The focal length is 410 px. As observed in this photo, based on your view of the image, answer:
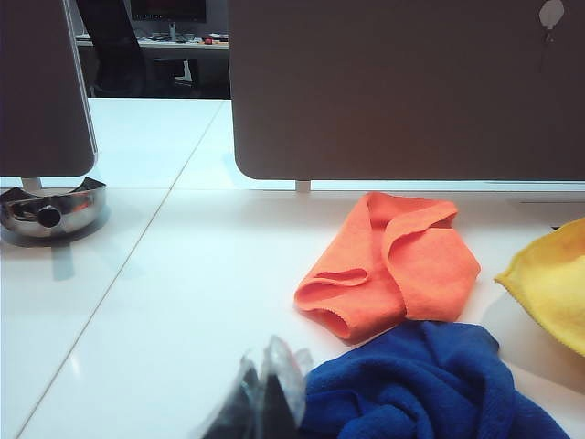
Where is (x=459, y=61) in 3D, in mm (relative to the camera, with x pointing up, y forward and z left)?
(210, 550, -210)

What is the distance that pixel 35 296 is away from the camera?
38.9cm

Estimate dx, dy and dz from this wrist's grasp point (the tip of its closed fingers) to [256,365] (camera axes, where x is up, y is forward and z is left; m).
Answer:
(-0.074, 0.226, 0.025)

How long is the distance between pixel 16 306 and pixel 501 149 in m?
0.625

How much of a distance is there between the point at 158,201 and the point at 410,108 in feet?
1.233

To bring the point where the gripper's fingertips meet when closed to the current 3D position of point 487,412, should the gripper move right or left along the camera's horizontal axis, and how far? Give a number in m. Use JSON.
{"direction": "right", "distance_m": 0.115}

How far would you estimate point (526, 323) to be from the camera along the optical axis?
37.2cm

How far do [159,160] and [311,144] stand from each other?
310 mm

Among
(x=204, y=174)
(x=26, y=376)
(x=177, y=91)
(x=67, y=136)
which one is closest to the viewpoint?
(x=26, y=376)

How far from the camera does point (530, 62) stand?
1.821 ft

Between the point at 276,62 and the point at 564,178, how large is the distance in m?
0.468

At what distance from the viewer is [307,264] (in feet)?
1.477

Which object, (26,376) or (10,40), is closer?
(26,376)

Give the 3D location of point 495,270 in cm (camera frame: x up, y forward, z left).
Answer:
(-5.4, 44.9, -21.0)

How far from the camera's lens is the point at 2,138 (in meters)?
0.562

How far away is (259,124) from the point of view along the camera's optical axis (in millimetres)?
576

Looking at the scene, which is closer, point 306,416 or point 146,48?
point 306,416

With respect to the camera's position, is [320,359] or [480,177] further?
[480,177]

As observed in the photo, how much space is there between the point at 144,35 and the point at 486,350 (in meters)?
3.947

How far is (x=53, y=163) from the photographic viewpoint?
0.583m

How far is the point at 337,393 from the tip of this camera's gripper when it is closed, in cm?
19.0

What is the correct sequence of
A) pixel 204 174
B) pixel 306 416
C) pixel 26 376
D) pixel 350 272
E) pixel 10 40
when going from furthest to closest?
pixel 204 174
pixel 10 40
pixel 350 272
pixel 26 376
pixel 306 416

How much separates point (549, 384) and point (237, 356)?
0.237m

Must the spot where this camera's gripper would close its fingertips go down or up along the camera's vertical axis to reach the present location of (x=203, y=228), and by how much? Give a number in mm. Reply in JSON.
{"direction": "up", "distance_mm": 28}

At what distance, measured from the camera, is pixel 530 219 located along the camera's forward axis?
0.564 meters

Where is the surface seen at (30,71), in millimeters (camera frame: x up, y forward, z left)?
(187, 523, 339)

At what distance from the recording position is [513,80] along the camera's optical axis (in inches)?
22.25
